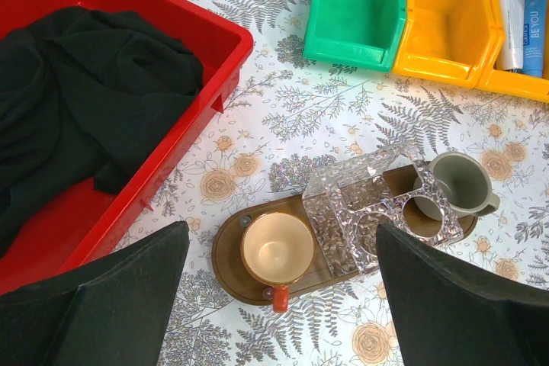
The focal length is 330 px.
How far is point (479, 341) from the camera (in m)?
0.071
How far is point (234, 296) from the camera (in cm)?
31.4
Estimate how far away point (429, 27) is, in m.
0.518
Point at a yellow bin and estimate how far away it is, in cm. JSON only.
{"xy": [451, 43], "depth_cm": 50.0}
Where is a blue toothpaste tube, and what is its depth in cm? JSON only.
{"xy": [534, 36], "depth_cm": 46.6}
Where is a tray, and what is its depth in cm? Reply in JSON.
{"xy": [242, 286], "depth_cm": 31.6}
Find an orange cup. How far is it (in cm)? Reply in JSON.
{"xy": [277, 242], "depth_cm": 28.5}
